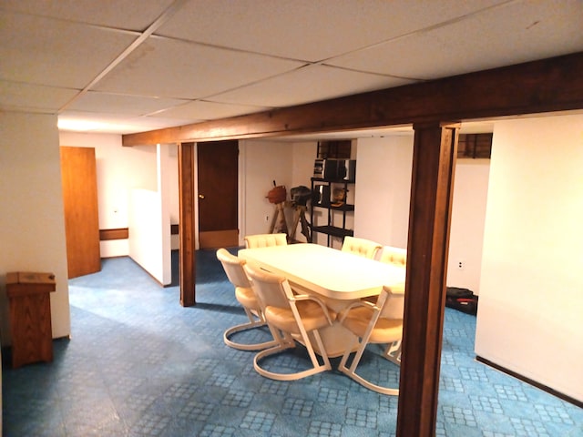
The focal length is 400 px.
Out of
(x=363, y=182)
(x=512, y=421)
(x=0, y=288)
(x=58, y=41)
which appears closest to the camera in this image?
(x=58, y=41)

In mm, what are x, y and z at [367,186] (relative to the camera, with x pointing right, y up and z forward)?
(1128, 480, 5969)

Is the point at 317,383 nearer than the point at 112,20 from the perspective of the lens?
No

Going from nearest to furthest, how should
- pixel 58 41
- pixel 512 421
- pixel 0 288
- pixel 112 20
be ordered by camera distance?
pixel 112 20
pixel 58 41
pixel 512 421
pixel 0 288

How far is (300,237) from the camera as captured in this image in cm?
827

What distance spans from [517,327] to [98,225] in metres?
5.81

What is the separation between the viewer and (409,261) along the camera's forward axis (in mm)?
2029

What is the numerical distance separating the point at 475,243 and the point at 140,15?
15.1 ft

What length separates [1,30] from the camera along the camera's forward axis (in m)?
1.21

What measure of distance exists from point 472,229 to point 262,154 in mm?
4539

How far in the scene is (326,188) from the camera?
7031 mm

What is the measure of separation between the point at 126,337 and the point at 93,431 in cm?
143

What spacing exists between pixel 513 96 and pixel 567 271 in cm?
204

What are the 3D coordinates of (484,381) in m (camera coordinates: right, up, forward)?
(1.54, -1.31, 3.22)

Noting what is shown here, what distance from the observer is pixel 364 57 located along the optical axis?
146cm

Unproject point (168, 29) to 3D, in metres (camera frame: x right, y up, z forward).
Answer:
(-0.37, 0.56, 1.19)

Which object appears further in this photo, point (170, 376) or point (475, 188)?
point (475, 188)

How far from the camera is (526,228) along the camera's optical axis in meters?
3.17

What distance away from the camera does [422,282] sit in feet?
6.47

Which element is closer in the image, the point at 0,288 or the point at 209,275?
the point at 0,288

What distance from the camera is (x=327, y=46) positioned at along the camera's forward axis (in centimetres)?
133

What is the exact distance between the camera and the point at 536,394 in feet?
10.0

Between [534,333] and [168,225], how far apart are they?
425 cm
